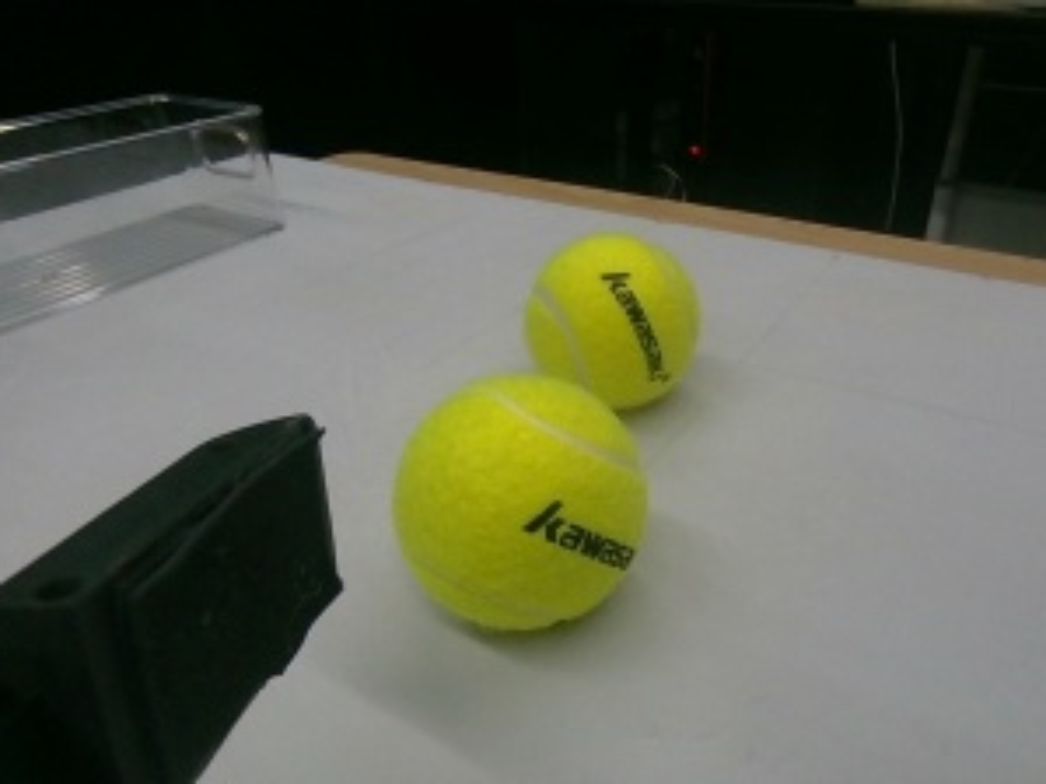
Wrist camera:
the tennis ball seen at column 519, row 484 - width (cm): 6.2
